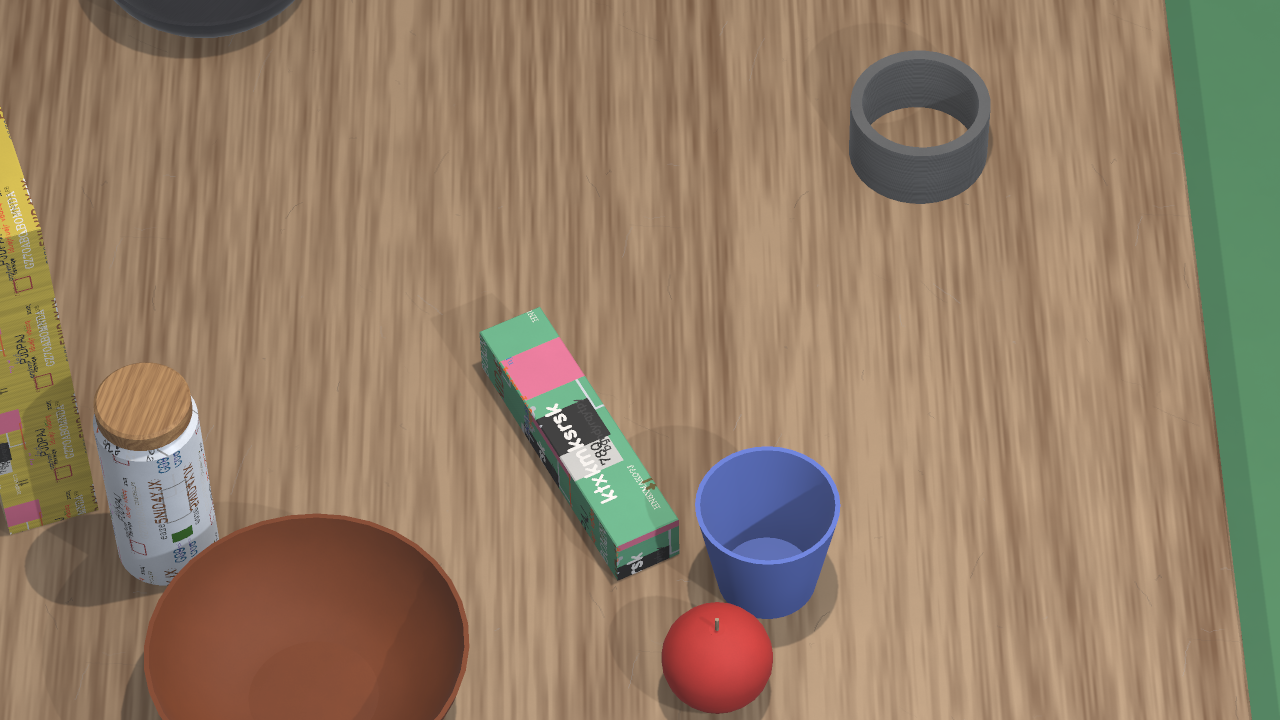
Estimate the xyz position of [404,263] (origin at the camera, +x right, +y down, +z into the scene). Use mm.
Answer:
(-152, -62, 2728)

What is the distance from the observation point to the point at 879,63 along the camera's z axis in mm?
2762

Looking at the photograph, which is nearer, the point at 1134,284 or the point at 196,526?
the point at 196,526

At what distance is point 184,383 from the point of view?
2.478m

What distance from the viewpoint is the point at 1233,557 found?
11.349 feet

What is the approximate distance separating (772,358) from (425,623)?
304mm

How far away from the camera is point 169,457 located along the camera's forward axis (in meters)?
2.473

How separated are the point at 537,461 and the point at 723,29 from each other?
1.244ft

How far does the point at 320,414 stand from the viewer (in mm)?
2655

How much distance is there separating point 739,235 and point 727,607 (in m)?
0.334

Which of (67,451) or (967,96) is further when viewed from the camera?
(967,96)

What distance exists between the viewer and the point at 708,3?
2.861 metres

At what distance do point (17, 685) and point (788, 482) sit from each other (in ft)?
1.574

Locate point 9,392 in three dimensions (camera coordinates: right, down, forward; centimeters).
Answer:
(-37.3, 1.9, 249.6)

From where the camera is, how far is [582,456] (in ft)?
8.479

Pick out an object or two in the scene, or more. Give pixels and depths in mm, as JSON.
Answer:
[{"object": "box", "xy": [579, 443], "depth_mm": 2590}]

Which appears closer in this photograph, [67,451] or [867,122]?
[67,451]

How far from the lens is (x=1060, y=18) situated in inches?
112.10
